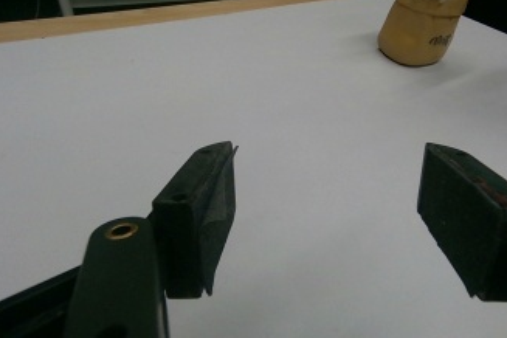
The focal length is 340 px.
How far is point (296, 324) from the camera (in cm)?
16.0
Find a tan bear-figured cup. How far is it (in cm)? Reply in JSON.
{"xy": [416, 33], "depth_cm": 36.3}
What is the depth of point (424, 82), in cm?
36.7
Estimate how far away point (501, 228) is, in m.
0.07
